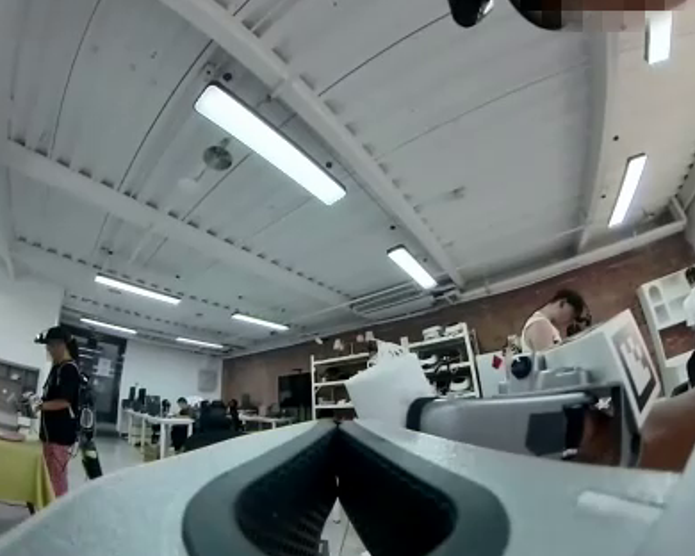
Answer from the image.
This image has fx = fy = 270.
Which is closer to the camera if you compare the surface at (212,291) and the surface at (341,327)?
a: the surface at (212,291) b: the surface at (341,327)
a
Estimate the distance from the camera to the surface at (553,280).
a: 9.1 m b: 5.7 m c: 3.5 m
c
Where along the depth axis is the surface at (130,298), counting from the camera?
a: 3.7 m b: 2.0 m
a
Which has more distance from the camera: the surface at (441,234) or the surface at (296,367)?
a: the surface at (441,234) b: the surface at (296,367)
b
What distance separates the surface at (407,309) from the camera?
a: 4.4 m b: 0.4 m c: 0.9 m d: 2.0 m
a
